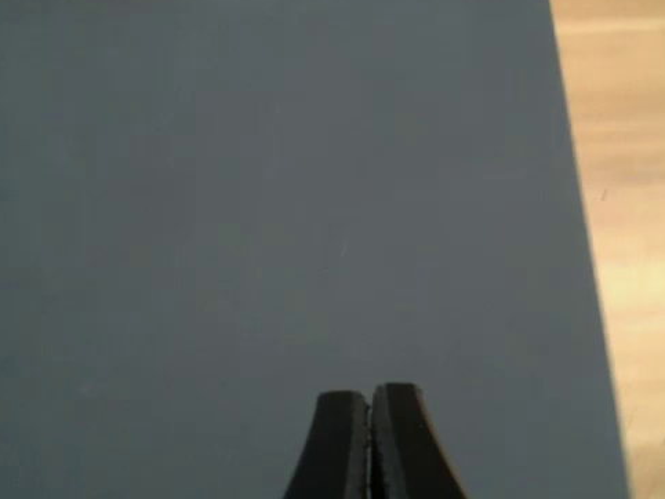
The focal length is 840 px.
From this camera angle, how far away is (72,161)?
0.287 m

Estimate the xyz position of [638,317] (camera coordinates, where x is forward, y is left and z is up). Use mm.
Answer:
(282, -102, -23)

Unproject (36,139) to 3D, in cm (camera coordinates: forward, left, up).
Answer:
(28.9, 10.2, 3.8)

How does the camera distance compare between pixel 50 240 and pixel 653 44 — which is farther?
pixel 653 44

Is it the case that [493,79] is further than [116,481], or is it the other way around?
[493,79]

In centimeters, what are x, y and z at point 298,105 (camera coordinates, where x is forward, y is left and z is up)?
(29.7, 1.2, 5.1)

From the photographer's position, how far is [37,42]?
30.0 centimetres

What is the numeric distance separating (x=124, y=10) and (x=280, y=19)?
2.24 inches

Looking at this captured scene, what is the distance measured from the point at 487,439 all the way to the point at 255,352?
78 mm

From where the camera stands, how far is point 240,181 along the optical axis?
288 millimetres

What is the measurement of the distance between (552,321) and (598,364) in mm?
19

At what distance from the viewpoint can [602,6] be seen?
1.037ft

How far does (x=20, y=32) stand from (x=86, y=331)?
114mm

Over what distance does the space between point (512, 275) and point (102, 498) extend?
14.8cm

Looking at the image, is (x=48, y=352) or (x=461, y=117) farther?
(x=461, y=117)

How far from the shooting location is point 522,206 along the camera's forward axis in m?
0.290

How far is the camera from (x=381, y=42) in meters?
0.306

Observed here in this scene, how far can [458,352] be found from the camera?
27.4 cm

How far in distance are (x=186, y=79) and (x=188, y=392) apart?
111 millimetres

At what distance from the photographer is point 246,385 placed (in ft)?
0.880

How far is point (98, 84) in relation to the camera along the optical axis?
11.66 inches
